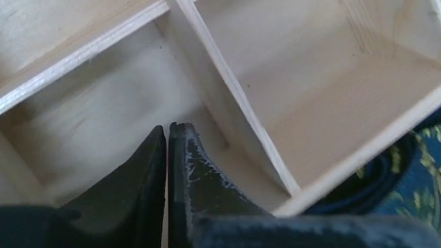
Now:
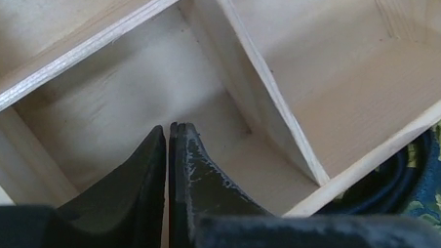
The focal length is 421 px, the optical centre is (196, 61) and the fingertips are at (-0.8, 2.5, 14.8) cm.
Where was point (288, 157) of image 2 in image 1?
[262, 169]
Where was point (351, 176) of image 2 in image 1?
[324, 185]
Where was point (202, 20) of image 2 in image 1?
[177, 38]
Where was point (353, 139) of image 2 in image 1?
[326, 152]
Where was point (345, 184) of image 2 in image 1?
[318, 193]
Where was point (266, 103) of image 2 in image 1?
[239, 118]
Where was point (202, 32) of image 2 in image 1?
[179, 49]
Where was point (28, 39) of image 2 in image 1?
[9, 57]
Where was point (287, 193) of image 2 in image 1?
[263, 202]
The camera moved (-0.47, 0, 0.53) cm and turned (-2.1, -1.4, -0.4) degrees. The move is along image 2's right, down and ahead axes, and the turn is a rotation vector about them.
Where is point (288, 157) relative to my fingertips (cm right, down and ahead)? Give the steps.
Match in image 1: (262, 169)
Lens distortion: small
Without the rotation = (262, 169) rotated by (2.1, 1.4, 0.4) degrees = (271, 154)
Shift in x = 271 - 288 = -17 px
Pixels from centre = 271 - 196 = 75 px
Depth = (focal length * move right - pixels from centre * move ahead) / shift = (421 * (-0.47) - 75 * 0.53) / (-17) = (-197.87 - 39.75) / (-17) = -237.62 / (-17) = 14.0 cm
Right of the camera = (x - centre x) * depth / focal length = (288 - 196) * 14.0 / 421 = 3.1 cm
Down from the camera = (y - centre y) * depth / focal length = (157 - 61) * 14.0 / 421 = 3.2 cm
From the fingertips = (right, down, depth) - fingertips = (3.1, 3.2, 14.0) - (-0.8, 2.5, 14.8) = (3.9, 0.7, -0.8) cm
Between the fingers? maybe
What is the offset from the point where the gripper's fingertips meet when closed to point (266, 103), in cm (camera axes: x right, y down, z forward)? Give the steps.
Match in image 1: (239, 118)
Lens distortion: small
Without the rotation = (239, 118) rotated by (2.1, 1.4, 0.4) degrees = (249, 103)
Shift in x = 249 - 266 = -17 px
Pixels from centre = 249 - 196 = 53 px
Depth = (focal length * move right - pixels from centre * move ahead) / shift = (421 * (-0.47) - 53 * 0.53) / (-17) = (-197.87 - 28.09) / (-17) = -225.96 / (-17) = 13.3 cm
Right of the camera = (x - centre x) * depth / focal length = (266 - 196) * 13.3 / 421 = 2.2 cm
Down from the camera = (y - centre y) * depth / focal length = (103 - 61) * 13.3 / 421 = 1.3 cm
From the fingertips = (right, down, depth) - fingertips = (2.2, 1.3, 13.3) - (-0.8, 2.5, 14.8) = (3.0, -1.2, -1.5) cm
Between the fingers? no
